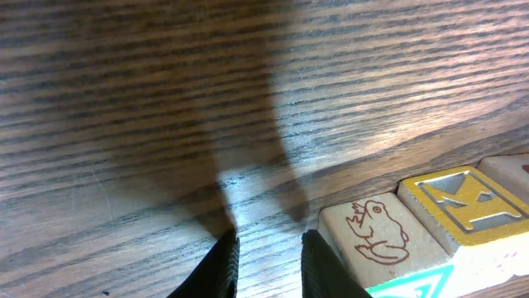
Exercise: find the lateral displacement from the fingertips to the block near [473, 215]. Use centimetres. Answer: 6.5 cm right, approximately.
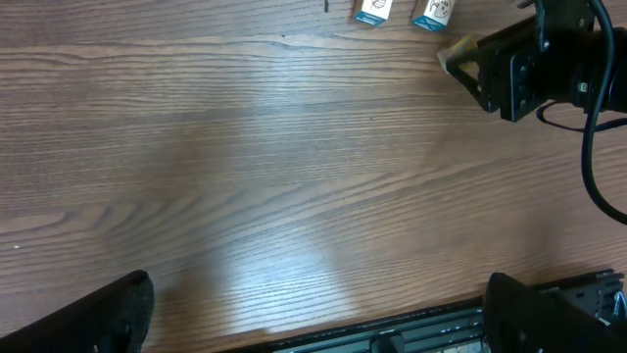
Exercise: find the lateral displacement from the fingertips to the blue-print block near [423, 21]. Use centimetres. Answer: 12.0 cm right, approximately.
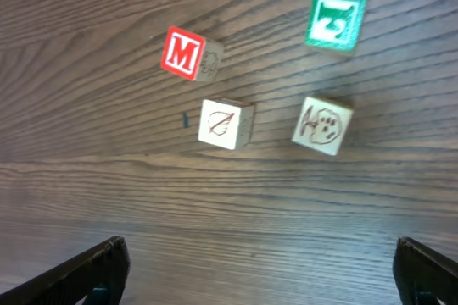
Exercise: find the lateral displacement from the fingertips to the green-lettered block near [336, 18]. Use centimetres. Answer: 4.3 cm right, approximately.
